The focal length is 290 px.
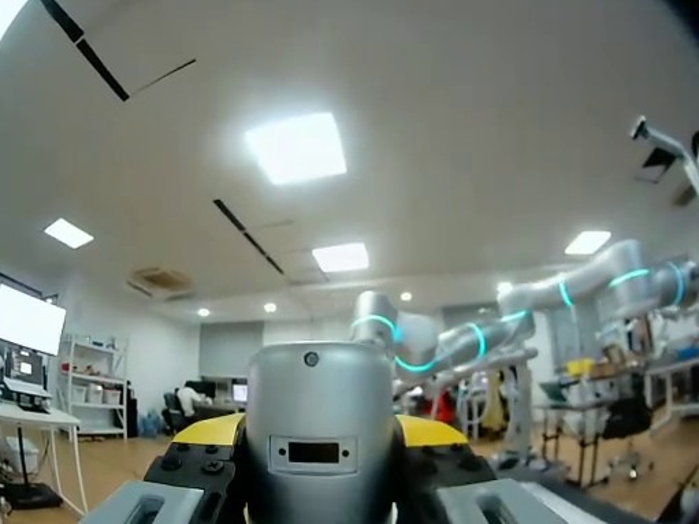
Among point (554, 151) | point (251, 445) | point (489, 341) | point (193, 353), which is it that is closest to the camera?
point (251, 445)

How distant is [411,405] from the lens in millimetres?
4092

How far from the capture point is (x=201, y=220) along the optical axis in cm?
262.3

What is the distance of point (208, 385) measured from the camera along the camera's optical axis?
469.7cm

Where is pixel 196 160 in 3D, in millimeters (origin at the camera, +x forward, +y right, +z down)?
(1918, -1152, -814)

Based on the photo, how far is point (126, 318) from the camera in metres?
3.837

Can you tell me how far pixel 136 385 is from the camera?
3.597m

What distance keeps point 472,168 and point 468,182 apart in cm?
18.2

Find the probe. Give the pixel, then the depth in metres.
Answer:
(320, 482), 0.064 metres

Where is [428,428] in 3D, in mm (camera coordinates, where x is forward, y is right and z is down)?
(82, 27, 54)

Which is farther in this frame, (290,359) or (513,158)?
(513,158)

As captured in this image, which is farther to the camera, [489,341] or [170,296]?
[170,296]

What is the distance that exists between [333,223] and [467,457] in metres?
2.890

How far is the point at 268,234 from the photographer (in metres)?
2.993

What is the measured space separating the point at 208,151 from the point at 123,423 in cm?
424.3

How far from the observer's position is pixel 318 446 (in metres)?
0.068

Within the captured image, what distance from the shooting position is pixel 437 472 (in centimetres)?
6.0

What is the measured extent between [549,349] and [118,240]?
6892mm
